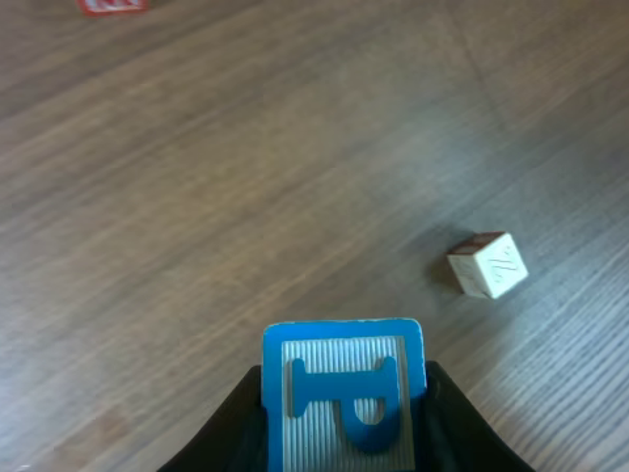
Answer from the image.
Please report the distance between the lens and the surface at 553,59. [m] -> approx. 0.295 m
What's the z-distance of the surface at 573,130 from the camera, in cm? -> approx. 29.7 cm
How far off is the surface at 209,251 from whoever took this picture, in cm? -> approx. 23.2 cm
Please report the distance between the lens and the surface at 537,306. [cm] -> approx. 28.3 cm
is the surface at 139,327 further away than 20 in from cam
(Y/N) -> N
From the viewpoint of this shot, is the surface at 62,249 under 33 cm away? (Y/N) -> Y
